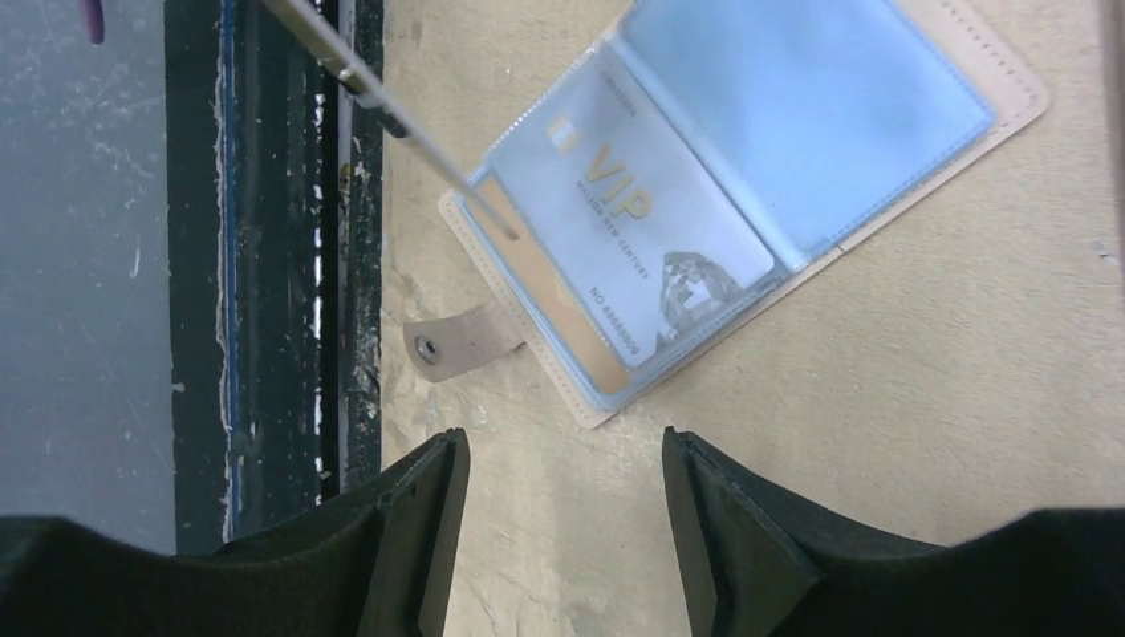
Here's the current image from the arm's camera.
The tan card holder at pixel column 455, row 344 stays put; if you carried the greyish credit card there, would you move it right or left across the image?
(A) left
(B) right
A
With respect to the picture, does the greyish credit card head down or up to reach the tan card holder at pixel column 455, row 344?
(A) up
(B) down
B
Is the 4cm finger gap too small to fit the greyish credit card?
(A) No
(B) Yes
B
